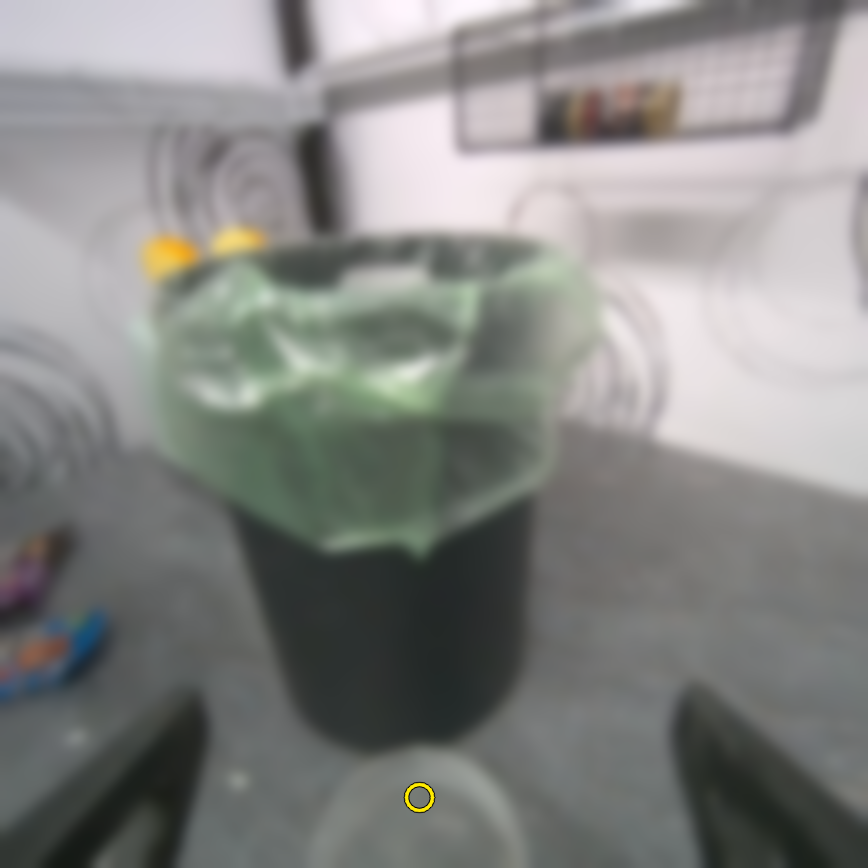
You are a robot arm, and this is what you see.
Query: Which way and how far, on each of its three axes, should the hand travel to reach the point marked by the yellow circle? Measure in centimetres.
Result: left 1.3 centimeters, down 19.8 centimeters and forward 9.2 centimeters
